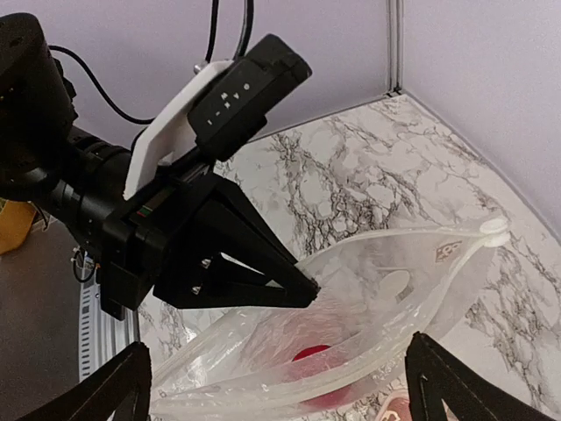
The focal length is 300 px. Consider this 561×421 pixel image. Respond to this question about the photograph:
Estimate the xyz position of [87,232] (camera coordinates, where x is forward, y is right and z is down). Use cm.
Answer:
(14.3, -10.1, 1.3)

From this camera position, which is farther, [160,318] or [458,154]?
[458,154]

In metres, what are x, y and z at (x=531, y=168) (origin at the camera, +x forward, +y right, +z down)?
(0.404, 0.466, -0.071)

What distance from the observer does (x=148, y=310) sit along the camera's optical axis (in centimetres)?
44.9

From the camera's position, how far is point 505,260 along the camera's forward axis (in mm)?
371

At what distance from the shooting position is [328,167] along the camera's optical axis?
571mm

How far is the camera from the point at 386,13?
615mm

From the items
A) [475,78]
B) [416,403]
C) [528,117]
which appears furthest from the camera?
[475,78]

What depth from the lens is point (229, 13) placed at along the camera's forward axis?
0.53 m

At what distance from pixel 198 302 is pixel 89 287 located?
47.5 cm

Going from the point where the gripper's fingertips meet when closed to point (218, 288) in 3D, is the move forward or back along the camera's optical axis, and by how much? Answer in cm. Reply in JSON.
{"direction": "forward", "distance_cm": 6.9}

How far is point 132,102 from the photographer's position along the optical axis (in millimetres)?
597

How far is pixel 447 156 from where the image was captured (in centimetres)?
52.8

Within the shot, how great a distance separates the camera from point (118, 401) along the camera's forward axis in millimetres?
70

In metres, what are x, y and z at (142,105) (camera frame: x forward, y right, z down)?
(0.610, -0.294, -0.230)

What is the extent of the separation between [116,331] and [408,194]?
554 millimetres

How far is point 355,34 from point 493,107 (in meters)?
0.37

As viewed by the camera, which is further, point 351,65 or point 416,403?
point 351,65

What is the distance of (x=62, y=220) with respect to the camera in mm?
145

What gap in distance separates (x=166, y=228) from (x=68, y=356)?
50.8 centimetres

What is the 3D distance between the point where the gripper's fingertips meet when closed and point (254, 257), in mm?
61

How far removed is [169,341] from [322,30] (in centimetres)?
70.0

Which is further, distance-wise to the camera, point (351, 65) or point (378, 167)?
point (351, 65)

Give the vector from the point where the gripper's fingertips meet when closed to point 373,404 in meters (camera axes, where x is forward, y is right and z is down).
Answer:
(0.208, 0.121, 0.188)

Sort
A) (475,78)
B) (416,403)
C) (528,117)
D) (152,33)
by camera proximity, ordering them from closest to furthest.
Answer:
1. (416,403)
2. (528,117)
3. (475,78)
4. (152,33)

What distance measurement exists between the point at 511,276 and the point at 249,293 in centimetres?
42.2

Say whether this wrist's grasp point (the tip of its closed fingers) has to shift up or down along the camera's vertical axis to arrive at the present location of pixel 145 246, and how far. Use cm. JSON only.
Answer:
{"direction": "up", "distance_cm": 3.7}
